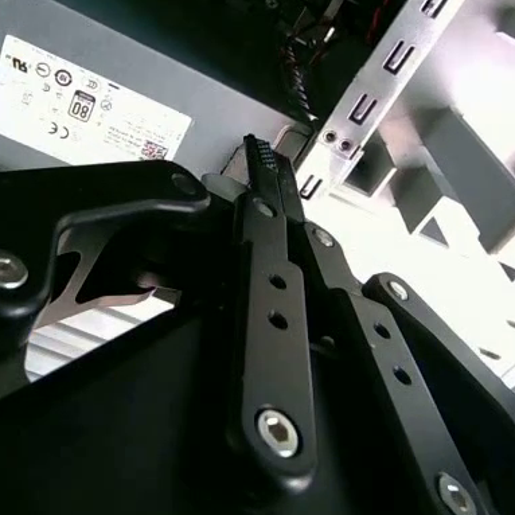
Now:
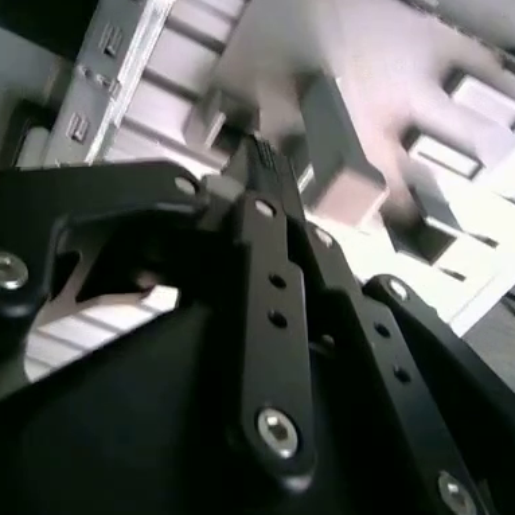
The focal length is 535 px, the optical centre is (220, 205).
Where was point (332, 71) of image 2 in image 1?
[459, 108]
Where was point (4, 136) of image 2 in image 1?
hidden
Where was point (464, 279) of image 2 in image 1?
out of view
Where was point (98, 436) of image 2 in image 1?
on the gripper
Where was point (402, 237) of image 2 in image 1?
hidden
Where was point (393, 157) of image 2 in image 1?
hidden
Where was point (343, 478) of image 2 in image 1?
on the gripper
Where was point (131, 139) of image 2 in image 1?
hidden
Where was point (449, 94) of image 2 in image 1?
out of view
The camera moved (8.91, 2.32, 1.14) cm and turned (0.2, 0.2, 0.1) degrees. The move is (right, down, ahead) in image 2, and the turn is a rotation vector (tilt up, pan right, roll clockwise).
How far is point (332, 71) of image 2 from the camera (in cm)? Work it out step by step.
Match in image 1: (459, 108)
Lens distortion: small
With the camera's turn undone = (459, 108) rotated by (-0.2, -0.2, -0.1) degrees = (456, 110)
Shift in x = 456 - 332 = 124 px
Pixels from centre = 456 - 220 = 236 px
Depth = (focal length · move right - pixels from centre · move ahead) / shift = (535 · 8.91 - 236 · 1.14) / 124 = (4766.85 - 269.04) / 124 = 4497.81 / 124 = 36.3 cm
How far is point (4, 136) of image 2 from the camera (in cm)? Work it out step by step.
Match in image 1: hidden, so can't triangulate
Depth by eye ≈ 22.0 cm
